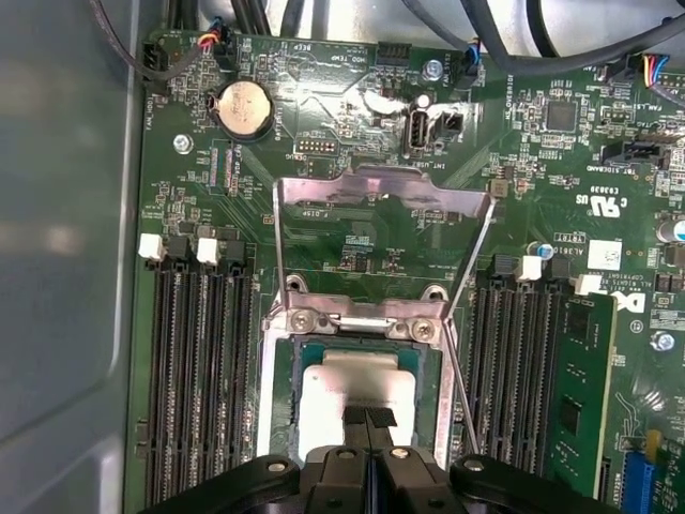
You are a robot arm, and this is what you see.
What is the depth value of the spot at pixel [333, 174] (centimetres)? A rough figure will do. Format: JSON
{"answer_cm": 17}
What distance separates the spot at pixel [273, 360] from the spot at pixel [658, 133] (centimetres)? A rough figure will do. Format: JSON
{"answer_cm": 18}
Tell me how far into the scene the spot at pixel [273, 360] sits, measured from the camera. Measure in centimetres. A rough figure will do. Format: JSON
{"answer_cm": 17}
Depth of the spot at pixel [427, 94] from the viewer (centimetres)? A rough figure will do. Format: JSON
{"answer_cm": 17}
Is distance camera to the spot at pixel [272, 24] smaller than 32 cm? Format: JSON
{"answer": true}
